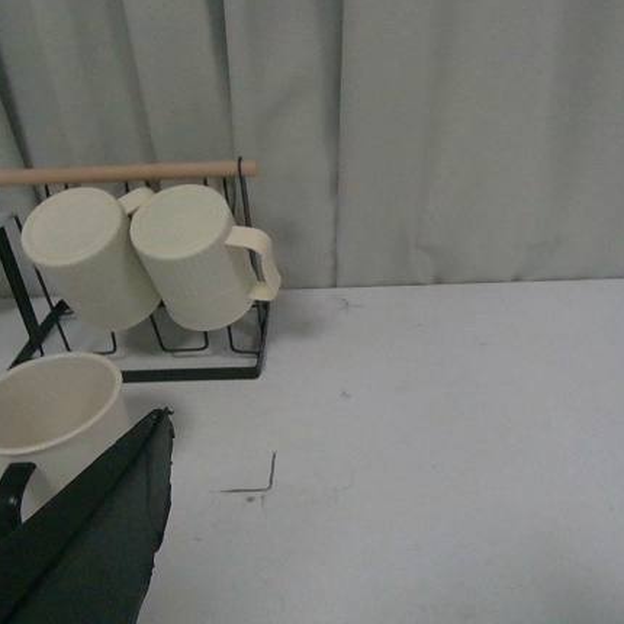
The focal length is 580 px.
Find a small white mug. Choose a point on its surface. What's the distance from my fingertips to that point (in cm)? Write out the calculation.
Where the fingertips would meet: at (382, 412), depth ≈ 10.0 cm
Small white mug: at (73, 238), depth ≈ 41.1 cm
Ahead = object depth - fingertip depth = 41.1 - 10.0 = 31.1 cm
Right of the fingertips ≈ -19.6 cm
Down from the fingertips ≈ -5.4 cm
Straight-line distance = √(ahead² + right² + down²) = √(31.1² + (-19.6)² + (-5.4)²) = 37.2 cm
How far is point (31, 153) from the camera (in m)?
0.545
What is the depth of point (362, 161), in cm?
52.8
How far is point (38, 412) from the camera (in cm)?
40.0
